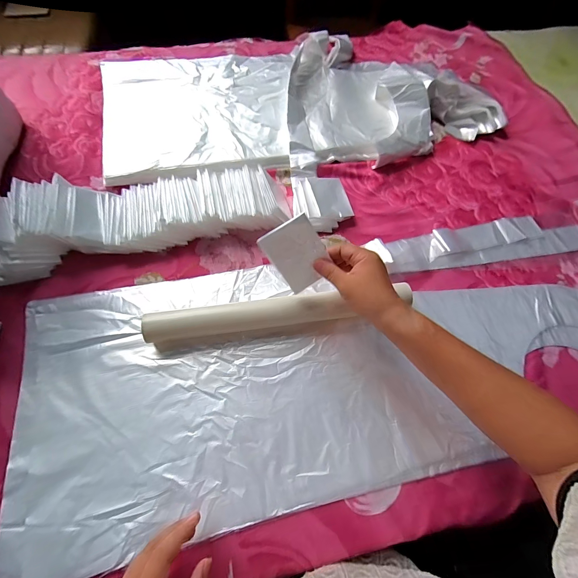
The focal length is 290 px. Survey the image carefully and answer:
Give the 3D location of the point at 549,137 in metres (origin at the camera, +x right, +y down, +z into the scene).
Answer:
(0.517, -0.301, 0.580)

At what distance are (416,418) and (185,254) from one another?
400 mm

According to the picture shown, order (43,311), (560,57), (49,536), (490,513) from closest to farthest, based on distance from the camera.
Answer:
(49,536)
(490,513)
(43,311)
(560,57)

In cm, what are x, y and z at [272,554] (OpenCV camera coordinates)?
(-1.8, 28.7, 31.6)

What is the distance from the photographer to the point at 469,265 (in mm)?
472

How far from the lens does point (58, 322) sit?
0.393 meters

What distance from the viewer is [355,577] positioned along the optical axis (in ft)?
1.011

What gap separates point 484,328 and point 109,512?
530mm

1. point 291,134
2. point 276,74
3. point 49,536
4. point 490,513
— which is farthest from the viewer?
point 276,74

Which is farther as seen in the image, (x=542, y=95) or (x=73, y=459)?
(x=542, y=95)

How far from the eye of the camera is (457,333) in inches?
16.89

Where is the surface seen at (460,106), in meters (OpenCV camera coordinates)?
(0.346, -0.369, 0.590)

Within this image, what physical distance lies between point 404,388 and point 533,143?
0.569 meters

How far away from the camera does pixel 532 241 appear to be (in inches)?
19.41

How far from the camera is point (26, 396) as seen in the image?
14.12 inches

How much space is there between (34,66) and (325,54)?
1.972 ft

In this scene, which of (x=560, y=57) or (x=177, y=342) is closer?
(x=177, y=342)

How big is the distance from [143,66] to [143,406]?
63.8 cm

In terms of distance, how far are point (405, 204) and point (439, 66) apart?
419 mm

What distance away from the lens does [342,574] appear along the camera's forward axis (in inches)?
12.20

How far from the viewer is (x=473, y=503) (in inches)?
13.55

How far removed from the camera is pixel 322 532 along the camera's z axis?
0.330 m

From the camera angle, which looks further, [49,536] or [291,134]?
[291,134]
